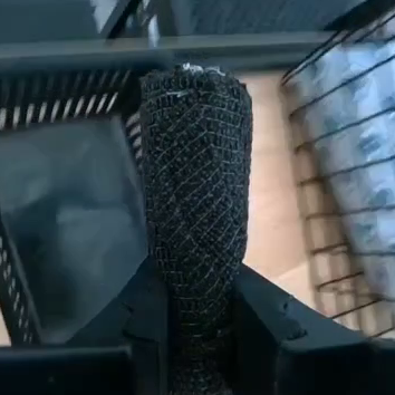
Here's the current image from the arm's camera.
depth from camera for the empty small black tray at (48, 210)
(Unit: m) No need to be exact. -> 0.19 m
What's the length of the vector from the spot at pixel (19, 36) to the empty small black tray at (48, 210)? (Unit: m) No need to be exact. -> 0.10 m
What's the distance from my viewpoint to the spot at pixel (141, 286)? (Unit: m) No need to be exact. -> 0.08 m
Which one's further back, the spot at pixel (19, 36) or the spot at pixel (328, 281)? -> the spot at pixel (328, 281)
distance camera the spot at pixel (389, 183)
(Unit: m) No need to be exact. -> 0.28 m
Camera-to-spot at pixel (105, 335) range? (Unit: m) No need to be exact. -> 0.06 m
How much distance separates the camera from the spot at pixel (73, 145)? (Unit: m) No need to be exact. -> 0.20 m
What's the range from the camera to the spot at pixel (162, 30)? (Unit: m) No need to be exact. -> 0.24 m
